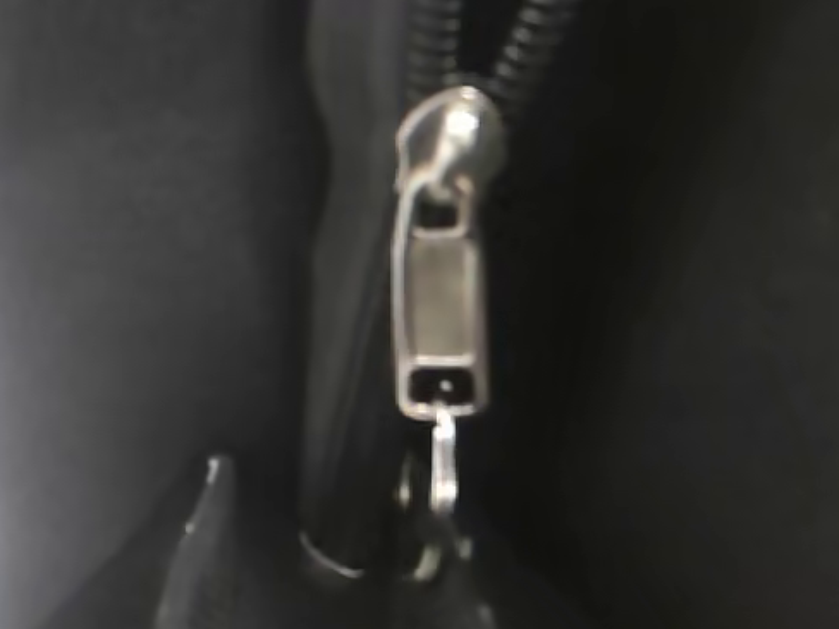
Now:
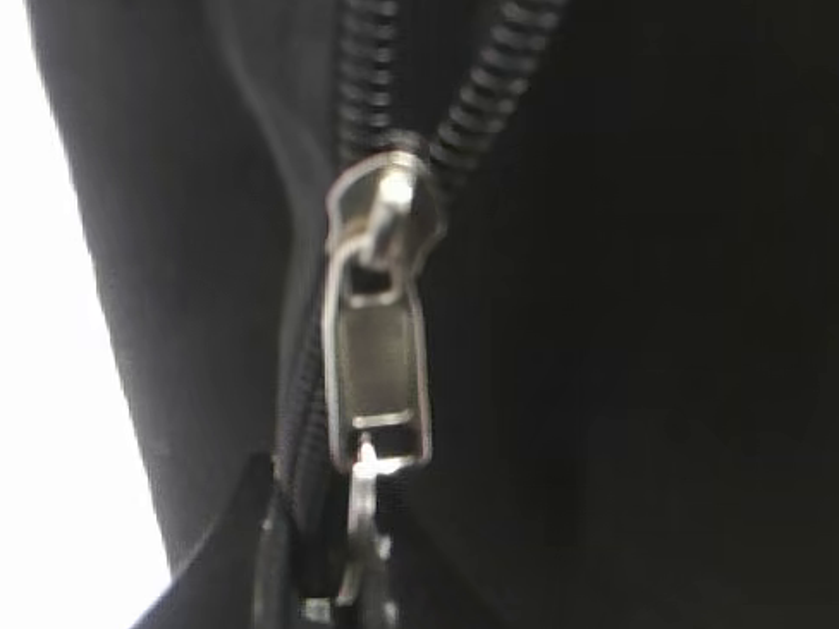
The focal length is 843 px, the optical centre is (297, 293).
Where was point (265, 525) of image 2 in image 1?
on the gripper
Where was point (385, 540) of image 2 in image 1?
on the gripper
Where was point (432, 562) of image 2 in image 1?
on the gripper
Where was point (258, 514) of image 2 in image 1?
on the gripper
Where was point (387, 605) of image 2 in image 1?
on the gripper
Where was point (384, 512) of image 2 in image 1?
on the gripper
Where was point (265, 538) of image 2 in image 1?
on the gripper
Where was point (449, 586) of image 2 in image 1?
on the gripper
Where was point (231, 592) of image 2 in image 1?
on the gripper
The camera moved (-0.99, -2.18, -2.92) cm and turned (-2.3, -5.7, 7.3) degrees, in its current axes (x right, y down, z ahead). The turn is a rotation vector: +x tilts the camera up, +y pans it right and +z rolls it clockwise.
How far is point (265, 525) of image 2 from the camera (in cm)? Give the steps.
Match in image 1: it moves with the camera, so can't triangulate
Estimated depth ≈ 9.6 cm
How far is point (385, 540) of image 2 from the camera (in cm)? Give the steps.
Match in image 1: it moves with the camera, so can't triangulate
Estimated depth ≈ 9.3 cm
